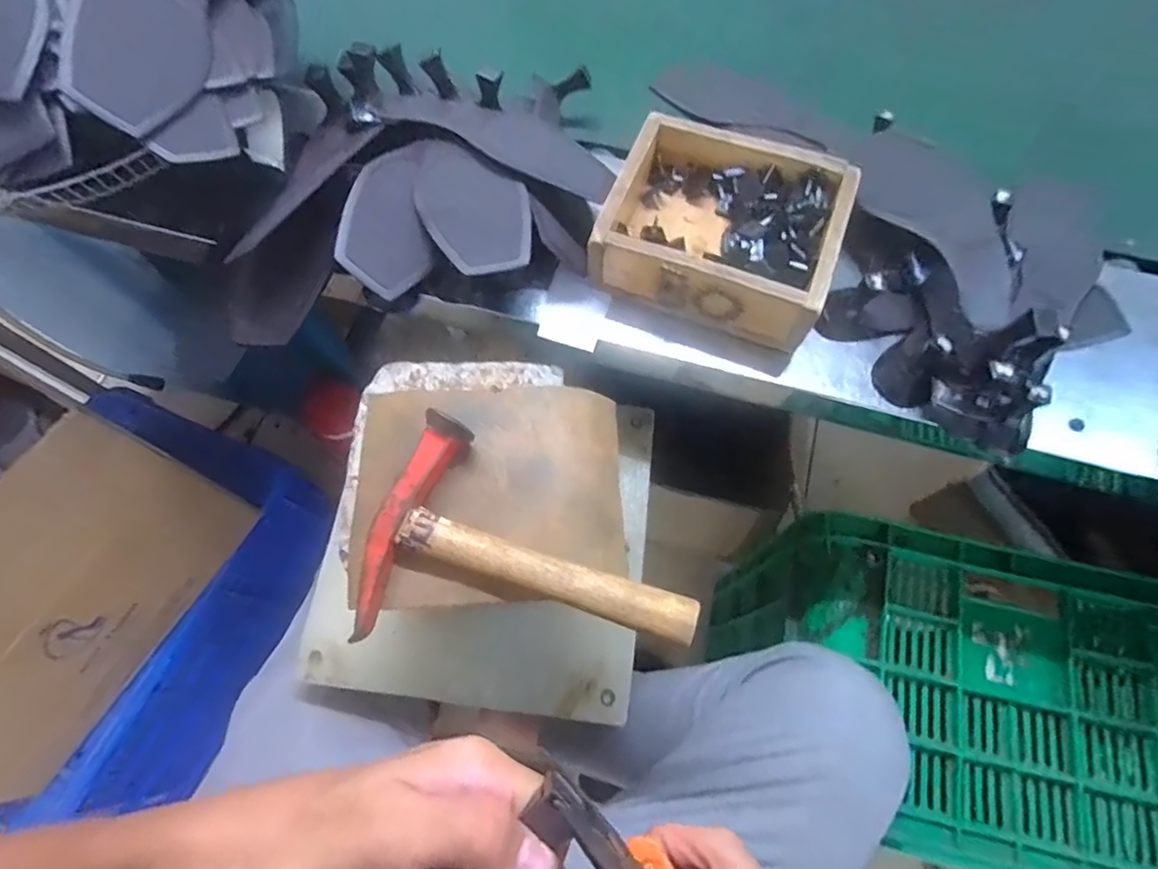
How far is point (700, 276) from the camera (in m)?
0.46
